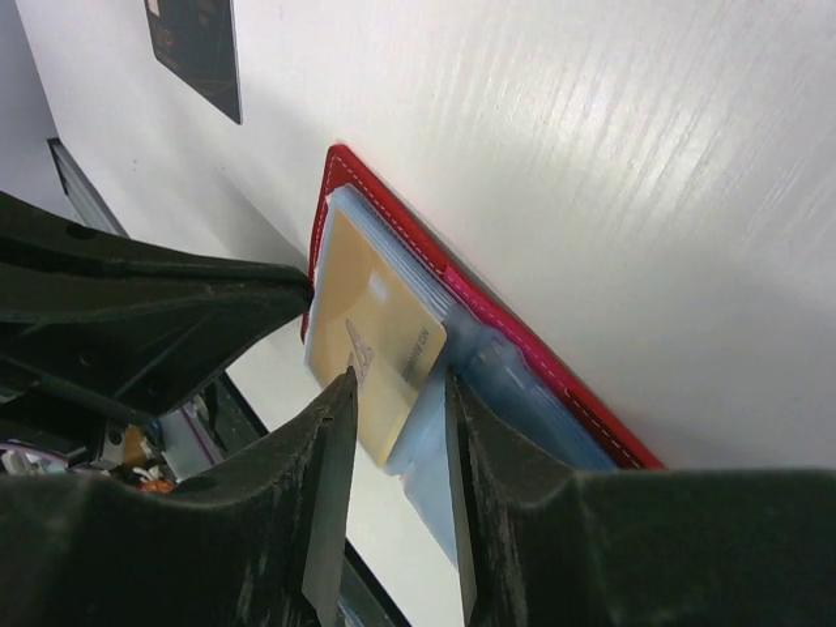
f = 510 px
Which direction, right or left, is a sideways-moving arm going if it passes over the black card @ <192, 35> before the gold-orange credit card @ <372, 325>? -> right
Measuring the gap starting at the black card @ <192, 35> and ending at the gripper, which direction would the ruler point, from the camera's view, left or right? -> right
